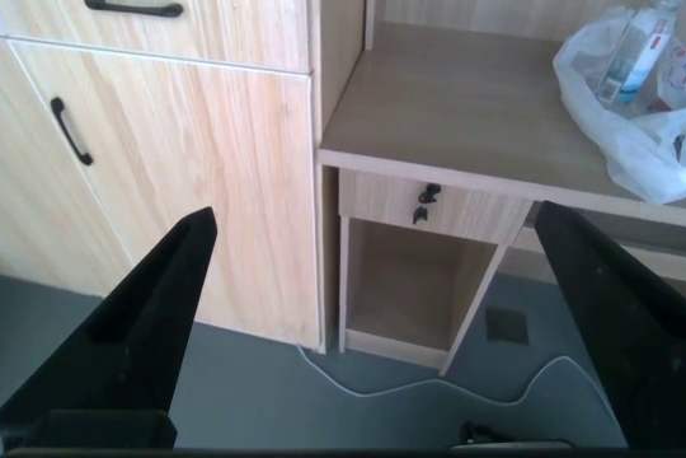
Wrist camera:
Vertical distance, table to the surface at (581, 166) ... 0.0 centimeters
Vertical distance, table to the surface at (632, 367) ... 31.3 centimeters
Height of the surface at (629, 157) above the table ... 3.9 centimeters
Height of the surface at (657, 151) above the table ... 6.2 centimeters
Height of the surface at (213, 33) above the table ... 15.0 centimeters
